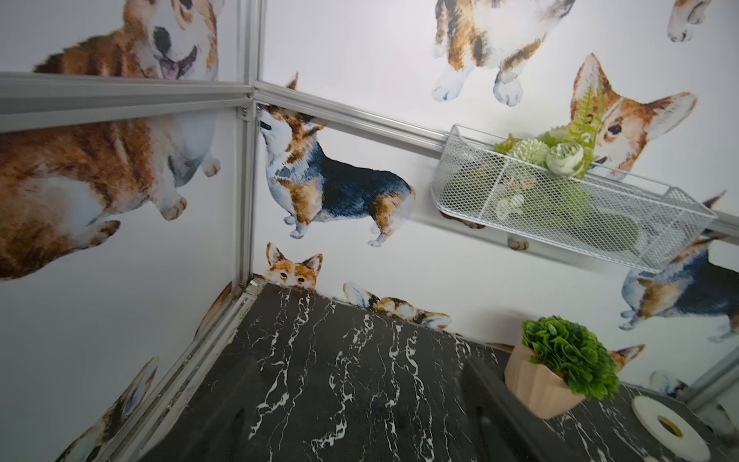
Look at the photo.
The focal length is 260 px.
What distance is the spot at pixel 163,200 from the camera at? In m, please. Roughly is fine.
0.37 metres
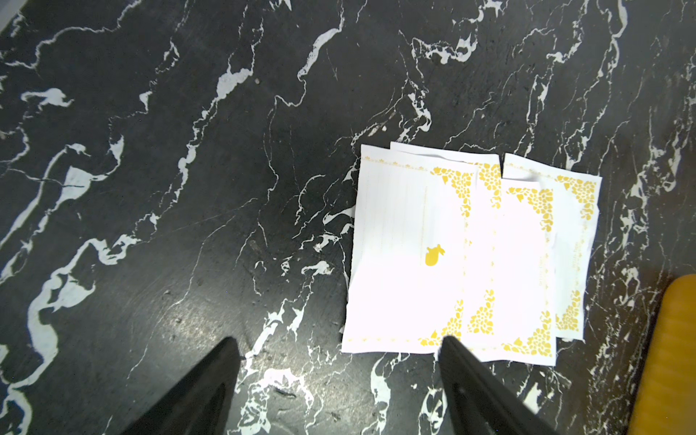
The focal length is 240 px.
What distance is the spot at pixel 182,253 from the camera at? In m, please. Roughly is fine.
0.16 metres
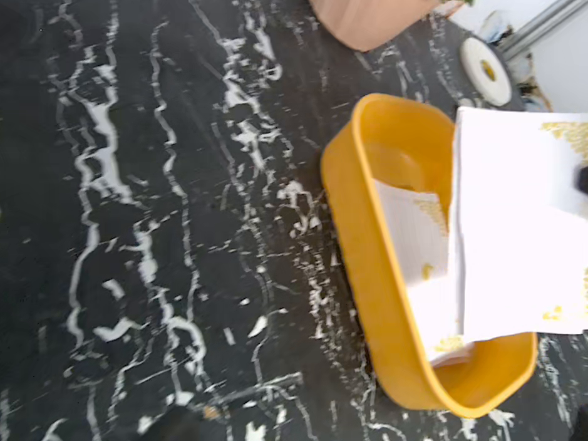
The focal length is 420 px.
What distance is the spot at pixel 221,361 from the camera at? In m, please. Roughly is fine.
0.27 metres
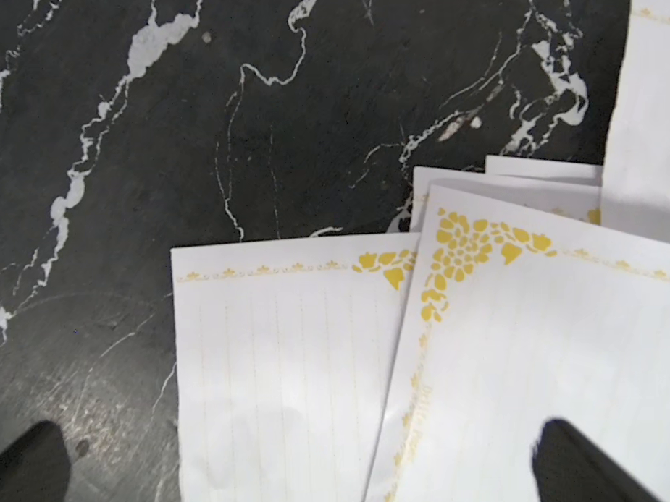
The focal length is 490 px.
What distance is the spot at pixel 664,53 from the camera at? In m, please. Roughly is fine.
0.17 metres
